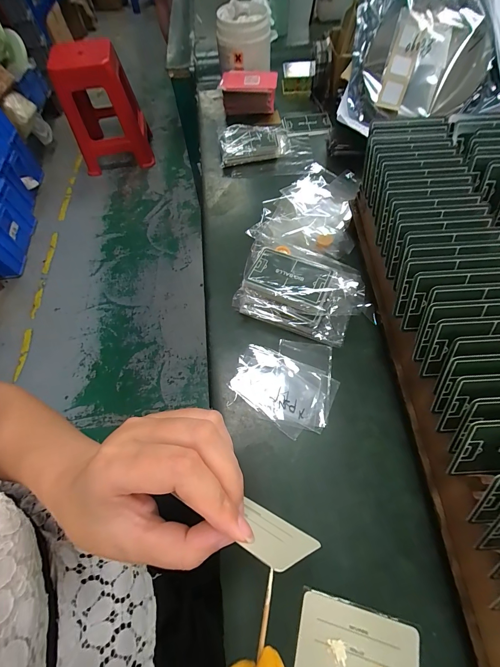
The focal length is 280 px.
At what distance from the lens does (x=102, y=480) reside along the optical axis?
0.138 metres

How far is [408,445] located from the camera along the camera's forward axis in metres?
0.266

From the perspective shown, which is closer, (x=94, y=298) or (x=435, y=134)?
(x=435, y=134)

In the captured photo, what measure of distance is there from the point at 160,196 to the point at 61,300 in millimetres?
811

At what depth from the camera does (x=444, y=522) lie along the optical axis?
0.729 feet

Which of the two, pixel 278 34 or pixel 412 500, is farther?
pixel 278 34

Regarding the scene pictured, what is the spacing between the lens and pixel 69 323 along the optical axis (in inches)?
48.86

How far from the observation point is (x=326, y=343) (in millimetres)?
308

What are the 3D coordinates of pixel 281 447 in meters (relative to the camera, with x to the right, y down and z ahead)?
(0.030, 0.109, 0.272)

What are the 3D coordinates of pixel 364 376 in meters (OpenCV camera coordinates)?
(0.121, 0.045, 0.299)

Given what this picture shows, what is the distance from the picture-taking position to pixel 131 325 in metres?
1.211

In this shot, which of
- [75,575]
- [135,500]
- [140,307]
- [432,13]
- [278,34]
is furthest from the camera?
[140,307]

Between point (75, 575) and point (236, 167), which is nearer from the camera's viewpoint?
point (75, 575)

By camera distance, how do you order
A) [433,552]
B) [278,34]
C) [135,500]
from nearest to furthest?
1. [135,500]
2. [433,552]
3. [278,34]

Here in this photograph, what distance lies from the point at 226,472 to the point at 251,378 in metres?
0.153

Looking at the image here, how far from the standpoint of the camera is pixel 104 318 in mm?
1237

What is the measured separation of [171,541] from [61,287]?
1523 mm

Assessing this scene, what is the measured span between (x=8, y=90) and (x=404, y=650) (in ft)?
8.441

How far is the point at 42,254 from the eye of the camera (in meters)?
1.446

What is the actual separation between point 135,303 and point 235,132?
968mm

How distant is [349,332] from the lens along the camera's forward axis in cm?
31.6

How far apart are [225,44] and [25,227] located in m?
1.455

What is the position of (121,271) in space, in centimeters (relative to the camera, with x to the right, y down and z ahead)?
(-63.4, -30.6, 139.8)
